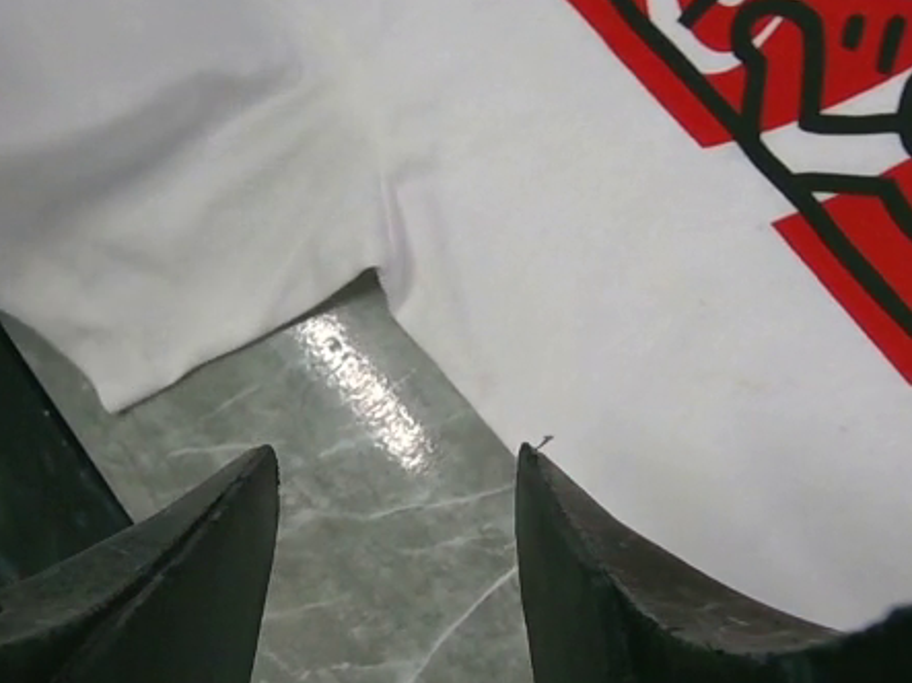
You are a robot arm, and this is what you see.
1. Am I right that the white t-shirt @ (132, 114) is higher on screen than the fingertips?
Yes.
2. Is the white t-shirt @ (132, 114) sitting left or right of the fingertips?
Left.
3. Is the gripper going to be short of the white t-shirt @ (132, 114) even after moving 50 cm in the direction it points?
No.
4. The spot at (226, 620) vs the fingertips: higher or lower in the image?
Lower.
